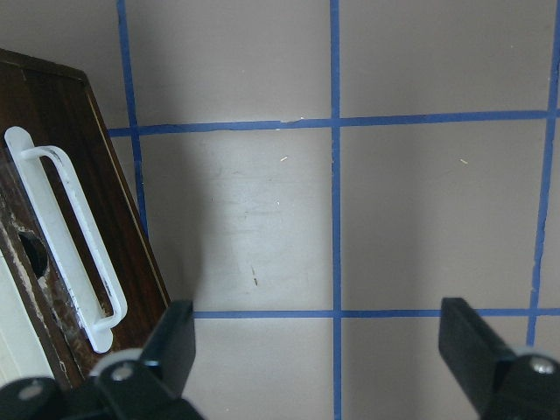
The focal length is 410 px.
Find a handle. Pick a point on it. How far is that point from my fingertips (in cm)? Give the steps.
Where the fingertips would meet: at (316, 307), depth ≈ 15.9 cm
Handle: at (26, 155), depth ≈ 32.1 cm
Ahead = object depth - fingertip depth = 32.1 - 15.9 = 16.2 cm
Right of the fingertips ≈ -21.6 cm
Down from the fingertips ≈ -8.1 cm
Distance = √(ahead² + right² + down²) = √(16.2² + (-21.6)² + (-8.1)²) = 28.2 cm
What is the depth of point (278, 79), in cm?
45.5
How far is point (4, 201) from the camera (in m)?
0.296
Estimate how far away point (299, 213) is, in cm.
48.4
